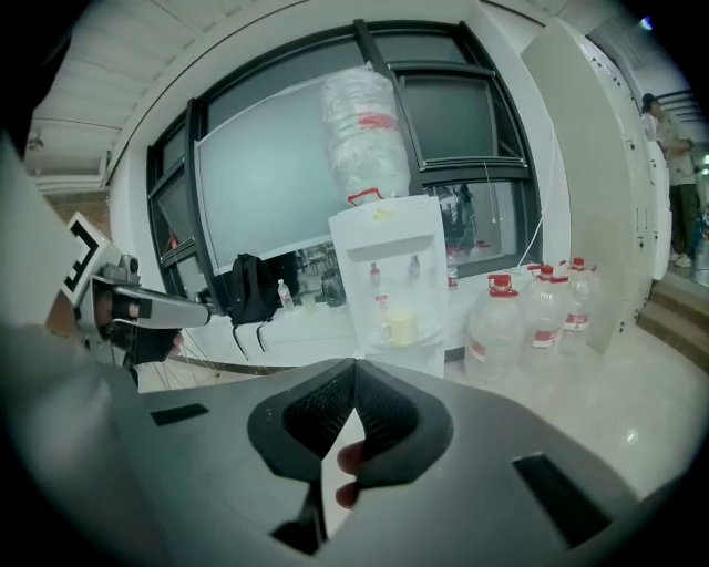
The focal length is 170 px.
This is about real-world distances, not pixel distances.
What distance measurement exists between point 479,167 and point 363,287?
1093mm

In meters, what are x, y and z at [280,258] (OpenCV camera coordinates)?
(-0.598, -0.147, 1.274)

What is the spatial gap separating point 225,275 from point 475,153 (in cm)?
229.5

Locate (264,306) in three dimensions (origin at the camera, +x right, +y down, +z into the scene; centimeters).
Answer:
(-59.8, 19.3, 101.2)

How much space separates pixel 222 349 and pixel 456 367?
5.363ft

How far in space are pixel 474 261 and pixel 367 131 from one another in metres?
1.172

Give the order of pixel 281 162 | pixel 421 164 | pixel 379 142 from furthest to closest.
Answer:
pixel 281 162 > pixel 421 164 > pixel 379 142

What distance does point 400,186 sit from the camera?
1.483 ft

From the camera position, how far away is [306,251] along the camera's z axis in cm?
122.9

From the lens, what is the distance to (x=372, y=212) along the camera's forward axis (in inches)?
16.42

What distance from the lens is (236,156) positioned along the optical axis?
3.300ft

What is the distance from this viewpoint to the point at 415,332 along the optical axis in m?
0.446

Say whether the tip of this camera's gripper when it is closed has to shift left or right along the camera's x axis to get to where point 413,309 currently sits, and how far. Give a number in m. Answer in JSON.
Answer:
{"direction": "right", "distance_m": 0.193}

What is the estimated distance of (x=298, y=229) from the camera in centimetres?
112.6

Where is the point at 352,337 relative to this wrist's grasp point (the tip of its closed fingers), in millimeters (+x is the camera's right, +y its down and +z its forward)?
(-7, 269, 756)

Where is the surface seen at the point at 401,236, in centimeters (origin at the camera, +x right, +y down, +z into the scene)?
(12.2, -10.7, 42.6)

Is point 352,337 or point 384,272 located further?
point 352,337

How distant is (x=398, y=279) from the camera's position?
0.496 metres

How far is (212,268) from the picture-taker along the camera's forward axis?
1.246 meters

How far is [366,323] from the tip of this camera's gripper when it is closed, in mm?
432

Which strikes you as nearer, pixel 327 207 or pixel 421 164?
pixel 421 164

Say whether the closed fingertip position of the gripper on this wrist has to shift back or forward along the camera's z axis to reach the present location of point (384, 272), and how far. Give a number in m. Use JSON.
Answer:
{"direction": "forward", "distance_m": 0.388}

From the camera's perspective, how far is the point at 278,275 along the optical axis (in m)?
1.253

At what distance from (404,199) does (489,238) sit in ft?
3.882

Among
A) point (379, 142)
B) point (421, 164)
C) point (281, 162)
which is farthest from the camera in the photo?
point (281, 162)

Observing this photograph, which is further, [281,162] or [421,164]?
[281,162]

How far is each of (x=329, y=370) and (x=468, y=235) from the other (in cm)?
139.9
